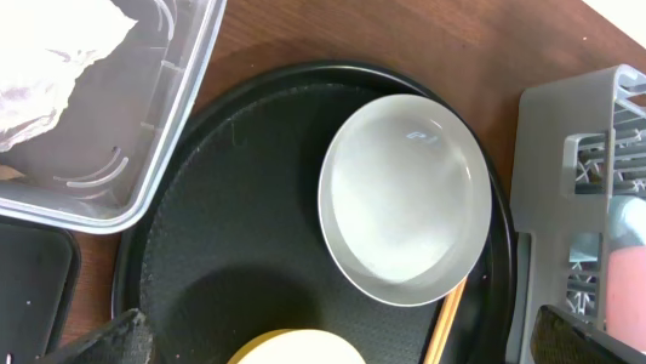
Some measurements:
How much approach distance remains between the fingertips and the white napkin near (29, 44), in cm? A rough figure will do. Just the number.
16
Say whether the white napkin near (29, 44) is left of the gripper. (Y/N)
Y
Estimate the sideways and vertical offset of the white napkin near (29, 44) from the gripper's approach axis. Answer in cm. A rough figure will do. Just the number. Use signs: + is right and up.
(-18, 5)
